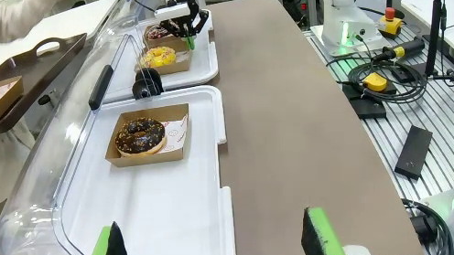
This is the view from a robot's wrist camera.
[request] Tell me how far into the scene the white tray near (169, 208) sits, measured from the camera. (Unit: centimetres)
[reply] The white tray near (169, 208) sits about 48.3 centimetres away.
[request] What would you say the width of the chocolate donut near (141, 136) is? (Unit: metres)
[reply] 0.094 metres or so.
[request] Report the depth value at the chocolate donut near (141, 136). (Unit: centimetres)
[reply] It's roughly 58.8 centimetres from the lens.
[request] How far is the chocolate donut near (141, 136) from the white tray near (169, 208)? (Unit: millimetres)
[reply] ~158 millimetres
